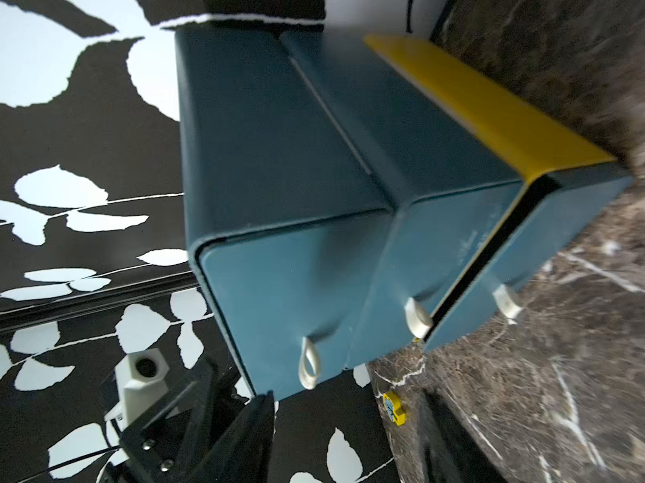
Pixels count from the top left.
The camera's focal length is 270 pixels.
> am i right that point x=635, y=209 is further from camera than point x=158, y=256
no
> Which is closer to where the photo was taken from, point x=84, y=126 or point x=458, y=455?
point x=458, y=455
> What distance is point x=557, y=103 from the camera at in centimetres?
17.1 cm
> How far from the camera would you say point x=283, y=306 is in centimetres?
11.8 cm
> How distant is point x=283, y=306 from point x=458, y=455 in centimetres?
7.8 cm
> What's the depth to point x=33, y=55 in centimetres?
22.9 cm
